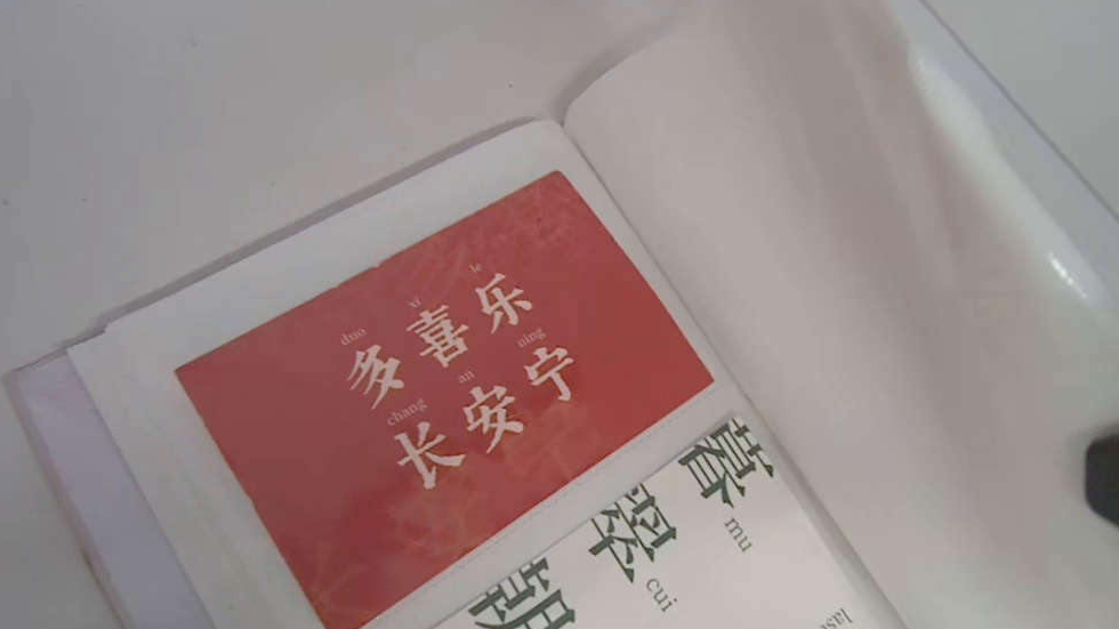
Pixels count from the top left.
the red card breadth (cm): 10.0
the red card major axis length (cm): 15.8
the red card camera distance (cm): 26.2
